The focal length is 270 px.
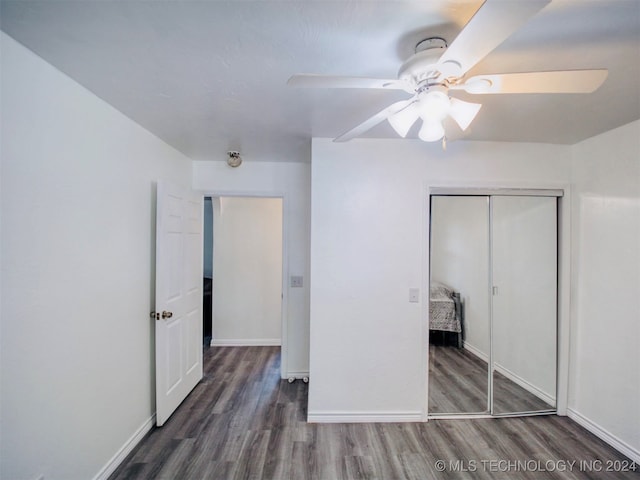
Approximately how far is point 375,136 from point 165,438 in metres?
2.83

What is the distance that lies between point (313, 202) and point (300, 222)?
2.59ft

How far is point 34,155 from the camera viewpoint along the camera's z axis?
1.24 metres

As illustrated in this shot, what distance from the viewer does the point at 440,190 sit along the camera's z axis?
229 centimetres

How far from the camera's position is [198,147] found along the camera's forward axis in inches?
98.5

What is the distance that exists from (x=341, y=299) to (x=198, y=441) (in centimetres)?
150

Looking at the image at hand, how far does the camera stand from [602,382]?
2105 millimetres

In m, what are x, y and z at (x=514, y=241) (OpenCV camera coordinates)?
(1.65, 0.01, 2.34)

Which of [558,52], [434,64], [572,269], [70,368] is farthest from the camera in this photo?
[572,269]

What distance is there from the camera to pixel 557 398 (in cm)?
238

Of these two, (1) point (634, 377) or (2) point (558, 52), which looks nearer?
(2) point (558, 52)

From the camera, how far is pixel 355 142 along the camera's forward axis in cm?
226

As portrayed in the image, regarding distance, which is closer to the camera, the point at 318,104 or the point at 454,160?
the point at 318,104

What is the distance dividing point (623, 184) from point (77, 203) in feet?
11.6

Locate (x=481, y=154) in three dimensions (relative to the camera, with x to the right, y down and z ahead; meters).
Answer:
(1.35, -0.71, 2.30)

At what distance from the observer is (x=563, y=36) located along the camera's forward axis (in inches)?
42.8

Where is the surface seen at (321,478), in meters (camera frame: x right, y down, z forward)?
(0.01, 1.50, 1.73)

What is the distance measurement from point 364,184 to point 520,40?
50.6 inches

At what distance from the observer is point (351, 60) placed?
1.23m

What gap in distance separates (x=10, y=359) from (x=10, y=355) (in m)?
0.02

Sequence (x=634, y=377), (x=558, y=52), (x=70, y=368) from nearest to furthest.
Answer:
(x=558, y=52) → (x=70, y=368) → (x=634, y=377)

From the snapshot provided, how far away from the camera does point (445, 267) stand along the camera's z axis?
2.36 m

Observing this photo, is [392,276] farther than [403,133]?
Yes
